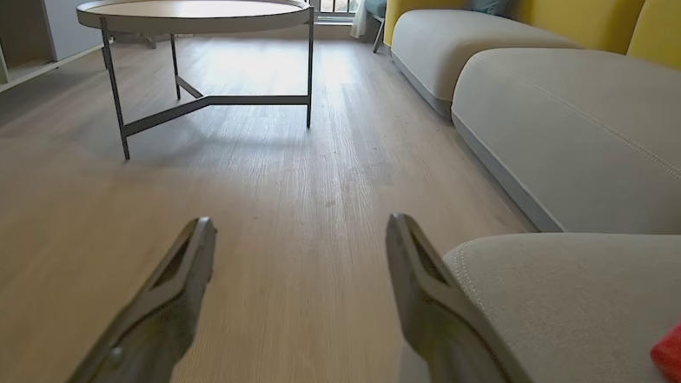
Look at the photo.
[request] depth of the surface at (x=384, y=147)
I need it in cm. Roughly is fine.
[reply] About 150 centimeters
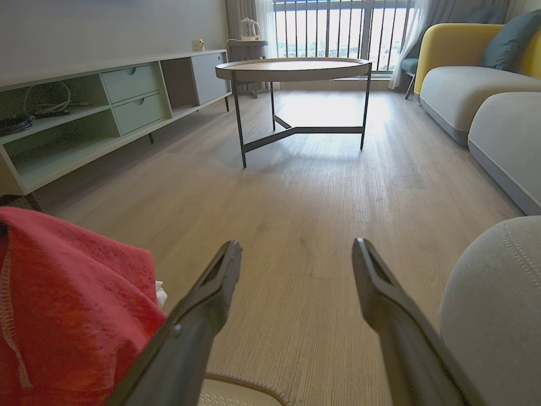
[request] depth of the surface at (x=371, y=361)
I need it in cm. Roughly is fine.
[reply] About 55 centimeters
